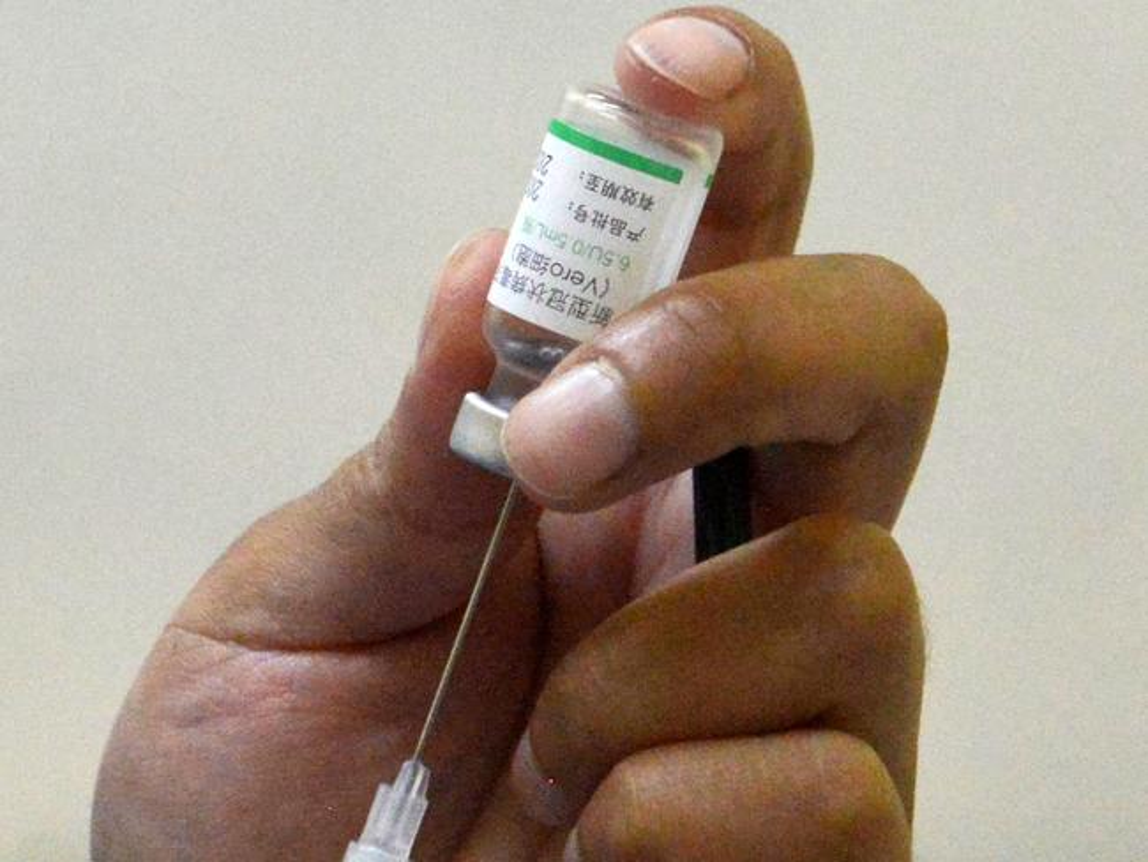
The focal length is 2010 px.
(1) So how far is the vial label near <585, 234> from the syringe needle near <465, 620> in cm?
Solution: 4.4 cm.
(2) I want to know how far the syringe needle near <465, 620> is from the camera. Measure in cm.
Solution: 20.3 cm.
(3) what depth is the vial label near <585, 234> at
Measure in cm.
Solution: 18.2 cm.
